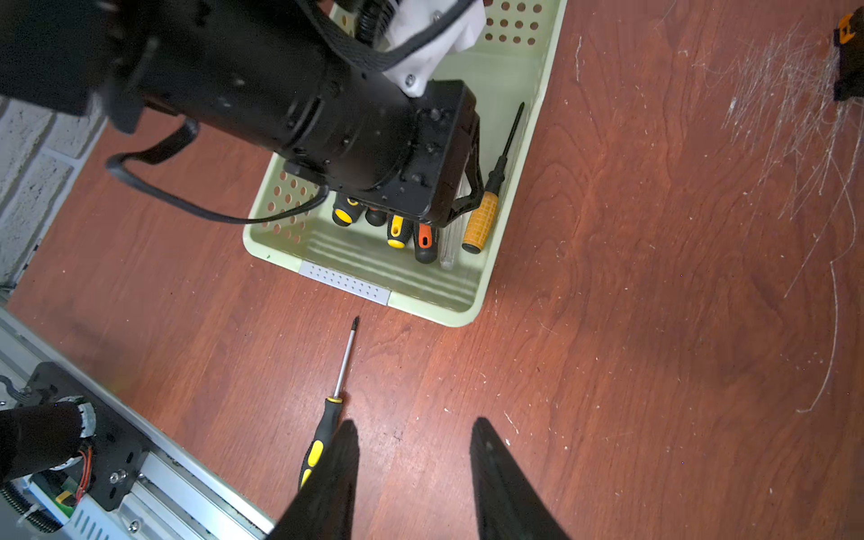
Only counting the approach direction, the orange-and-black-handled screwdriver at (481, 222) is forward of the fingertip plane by 19.2 cm.
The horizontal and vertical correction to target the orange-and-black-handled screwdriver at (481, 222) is 5.0 cm to the right and 0.2 cm up.
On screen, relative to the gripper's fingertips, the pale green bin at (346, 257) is higher.
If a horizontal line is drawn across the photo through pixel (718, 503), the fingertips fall above it.
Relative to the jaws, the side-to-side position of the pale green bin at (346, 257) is 8.4 cm to the left.
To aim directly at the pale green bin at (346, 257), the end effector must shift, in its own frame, down.
